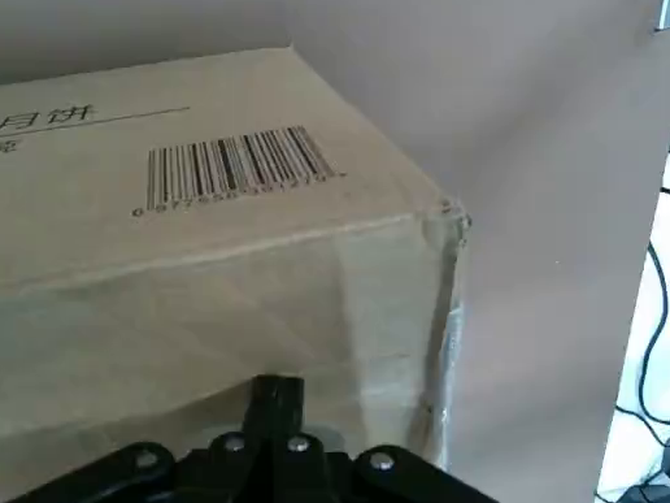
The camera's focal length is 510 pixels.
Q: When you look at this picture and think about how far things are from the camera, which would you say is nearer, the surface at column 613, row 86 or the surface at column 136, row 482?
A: surface at column 136, row 482
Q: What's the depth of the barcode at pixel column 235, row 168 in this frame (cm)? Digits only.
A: 15.7
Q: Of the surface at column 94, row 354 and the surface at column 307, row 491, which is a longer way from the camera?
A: surface at column 94, row 354
